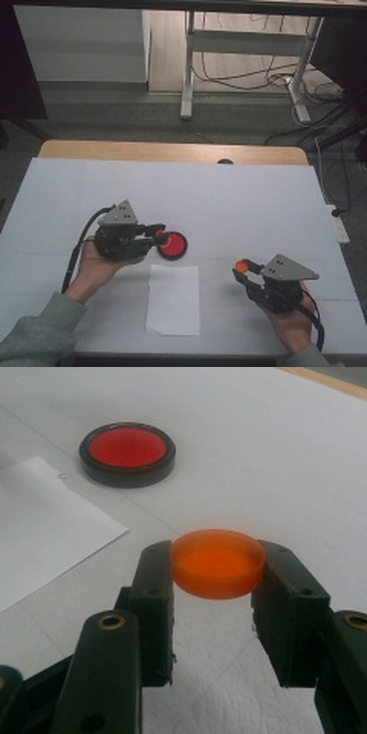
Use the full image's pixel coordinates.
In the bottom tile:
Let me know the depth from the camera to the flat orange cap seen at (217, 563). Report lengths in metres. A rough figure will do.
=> Roughly 0.09 m.
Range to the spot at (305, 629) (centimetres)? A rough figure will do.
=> Roughly 7 cm.
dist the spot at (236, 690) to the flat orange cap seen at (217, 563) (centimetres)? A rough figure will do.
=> Roughly 8 cm.
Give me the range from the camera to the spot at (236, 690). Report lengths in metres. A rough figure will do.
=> Roughly 0.14 m.
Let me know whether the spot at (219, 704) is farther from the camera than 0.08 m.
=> Yes.
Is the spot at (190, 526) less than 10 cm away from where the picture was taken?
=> No.
